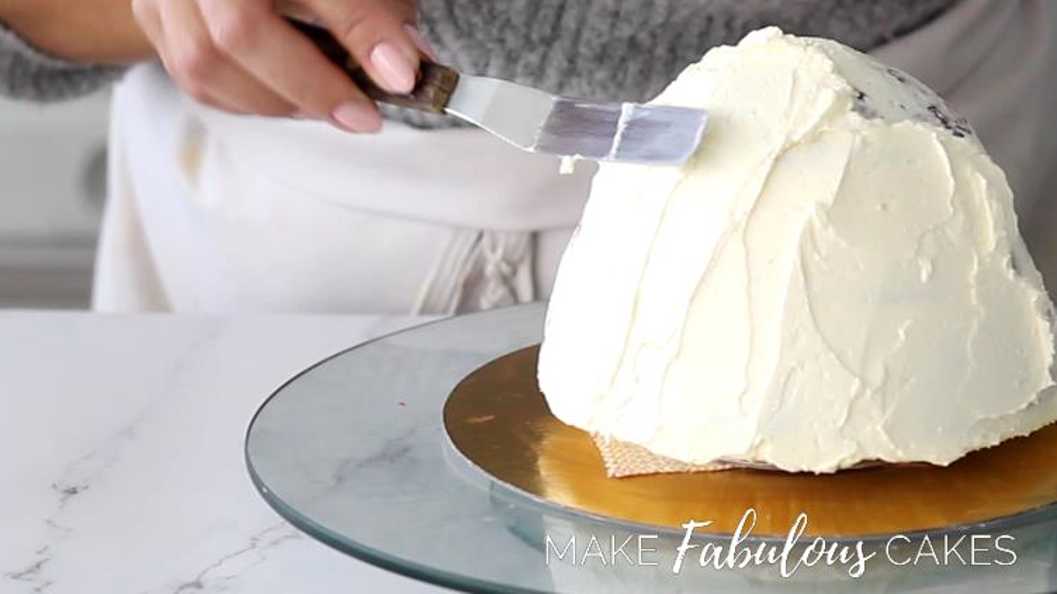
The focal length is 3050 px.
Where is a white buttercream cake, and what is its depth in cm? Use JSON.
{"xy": [803, 278], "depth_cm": 86.6}
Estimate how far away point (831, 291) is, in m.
0.87
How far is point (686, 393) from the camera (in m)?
0.86
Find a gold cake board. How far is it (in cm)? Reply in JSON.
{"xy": [777, 497], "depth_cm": 84.8}
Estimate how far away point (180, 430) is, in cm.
95.5
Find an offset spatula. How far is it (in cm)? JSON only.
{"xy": [533, 113], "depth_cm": 89.8}
